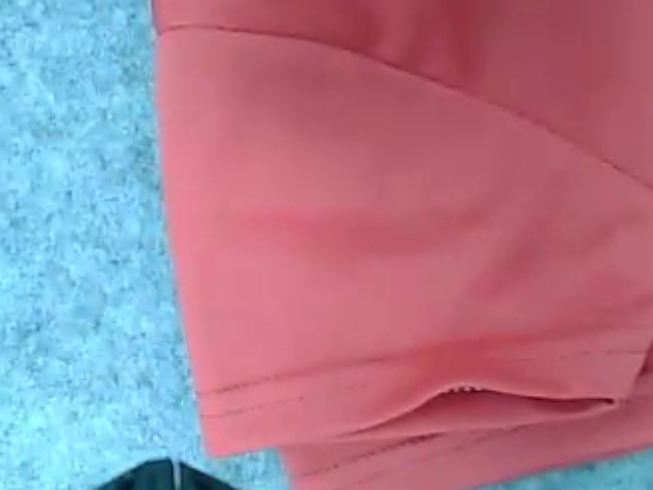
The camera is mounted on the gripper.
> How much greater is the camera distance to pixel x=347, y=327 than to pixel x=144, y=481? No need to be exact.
9 cm
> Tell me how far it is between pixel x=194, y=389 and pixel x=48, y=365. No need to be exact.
4 cm
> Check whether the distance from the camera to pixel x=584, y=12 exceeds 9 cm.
yes
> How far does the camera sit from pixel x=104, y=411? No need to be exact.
23 cm
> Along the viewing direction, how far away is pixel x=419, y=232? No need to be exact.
22 cm
